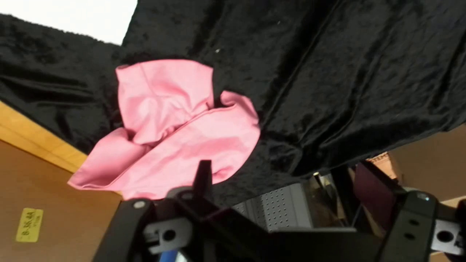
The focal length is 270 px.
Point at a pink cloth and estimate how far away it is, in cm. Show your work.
Location: (178, 132)
Endpoints: (122, 119), (238, 168)
Size in pixels = sqrt((238 - 122)^2 + (168 - 119)^2) = 126 px
Physical size: about 17.6 cm
Depth = focal length * physical size / size in pixels = 270 * 17.6 / 126 = 37.7 cm
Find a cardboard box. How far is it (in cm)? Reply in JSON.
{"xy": [78, 210], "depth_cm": 44.2}
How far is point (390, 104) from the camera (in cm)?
37.3
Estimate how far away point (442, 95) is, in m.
0.361
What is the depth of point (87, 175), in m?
0.370
